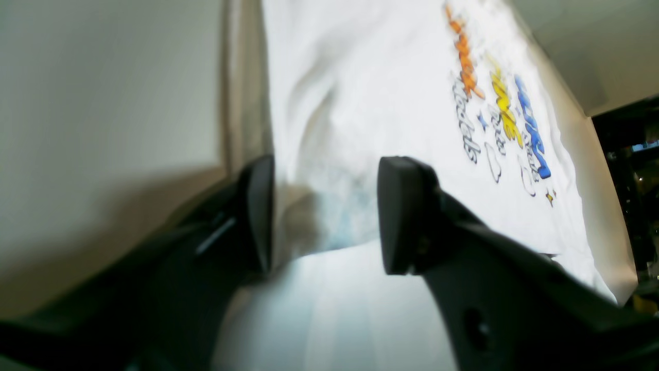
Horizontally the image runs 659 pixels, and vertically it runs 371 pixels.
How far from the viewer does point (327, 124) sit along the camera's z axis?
141 millimetres

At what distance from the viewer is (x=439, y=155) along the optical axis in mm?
199

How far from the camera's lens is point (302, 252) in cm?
11.8

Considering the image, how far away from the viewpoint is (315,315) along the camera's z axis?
0.115 m

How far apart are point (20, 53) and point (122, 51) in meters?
0.025

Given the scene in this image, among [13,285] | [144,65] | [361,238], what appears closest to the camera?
[13,285]

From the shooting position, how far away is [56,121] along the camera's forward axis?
78mm

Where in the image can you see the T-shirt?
(360, 77)

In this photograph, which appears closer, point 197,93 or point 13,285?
point 13,285

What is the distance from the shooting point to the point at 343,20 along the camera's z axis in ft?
0.547

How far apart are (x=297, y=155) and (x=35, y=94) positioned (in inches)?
3.31

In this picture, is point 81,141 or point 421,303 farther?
point 421,303

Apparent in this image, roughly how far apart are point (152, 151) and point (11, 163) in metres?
0.032

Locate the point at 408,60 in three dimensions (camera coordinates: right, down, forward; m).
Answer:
(0.053, -0.092, 0.201)

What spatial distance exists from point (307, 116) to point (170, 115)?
5.9 cm

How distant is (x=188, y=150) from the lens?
0.099m

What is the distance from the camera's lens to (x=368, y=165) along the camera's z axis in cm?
15.3

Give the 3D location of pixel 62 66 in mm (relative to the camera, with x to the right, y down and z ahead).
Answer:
(-81, -36, 81)
